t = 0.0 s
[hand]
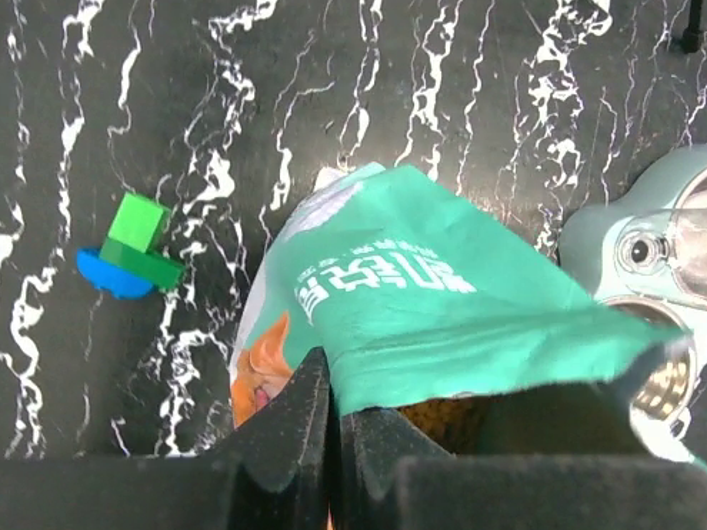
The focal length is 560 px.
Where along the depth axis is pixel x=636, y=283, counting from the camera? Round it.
Pixel x=636, y=283 sits about 46cm away.
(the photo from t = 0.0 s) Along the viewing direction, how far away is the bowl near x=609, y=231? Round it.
The camera is 46cm from the bowl near x=609, y=231.
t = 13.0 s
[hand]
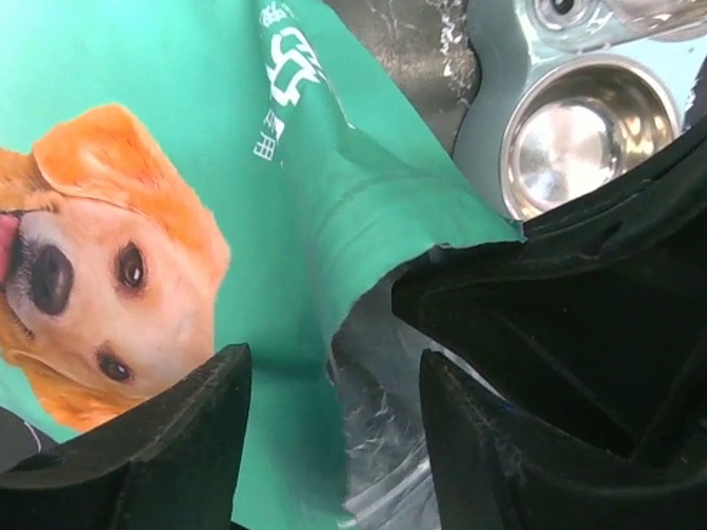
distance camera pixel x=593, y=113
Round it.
The depth is 42cm.
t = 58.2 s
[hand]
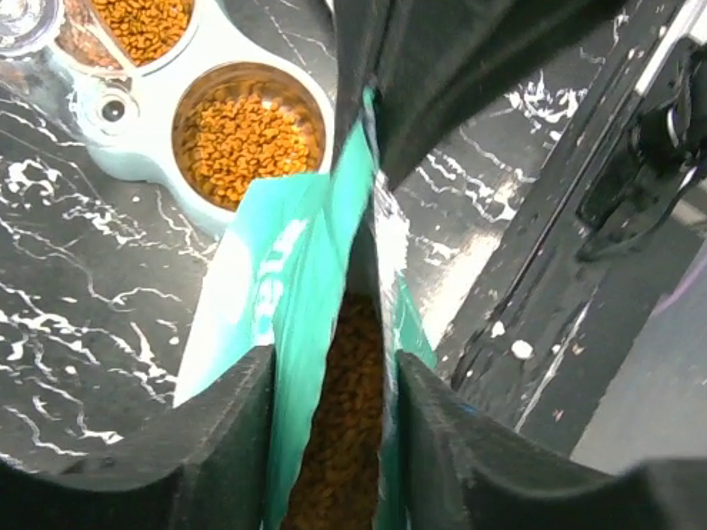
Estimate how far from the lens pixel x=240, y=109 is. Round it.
Roughly 47cm from the viewpoint.
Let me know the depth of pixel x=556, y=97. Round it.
Close to 52cm.
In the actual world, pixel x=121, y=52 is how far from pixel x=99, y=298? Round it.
Close to 21cm.
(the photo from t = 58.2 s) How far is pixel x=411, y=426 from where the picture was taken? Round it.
11cm.
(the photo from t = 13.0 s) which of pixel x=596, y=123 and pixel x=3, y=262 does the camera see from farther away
It would be pixel x=596, y=123.
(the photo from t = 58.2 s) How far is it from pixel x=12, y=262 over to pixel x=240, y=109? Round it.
~23cm
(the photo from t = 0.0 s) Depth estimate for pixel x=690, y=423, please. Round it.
It's roughly 54cm from the lens.
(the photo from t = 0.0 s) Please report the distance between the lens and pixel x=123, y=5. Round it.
I'd estimate 46cm.
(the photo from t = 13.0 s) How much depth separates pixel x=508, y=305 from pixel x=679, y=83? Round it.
Depth difference is 25cm.
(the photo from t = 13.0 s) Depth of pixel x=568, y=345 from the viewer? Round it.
Maybe 13cm.
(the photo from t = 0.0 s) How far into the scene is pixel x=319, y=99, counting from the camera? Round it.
That's 48cm.
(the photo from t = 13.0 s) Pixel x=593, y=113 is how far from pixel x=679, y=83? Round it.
Around 6cm, point to point.
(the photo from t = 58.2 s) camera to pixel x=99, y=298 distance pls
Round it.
47cm.
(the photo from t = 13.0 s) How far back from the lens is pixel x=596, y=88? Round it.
Its depth is about 40cm.
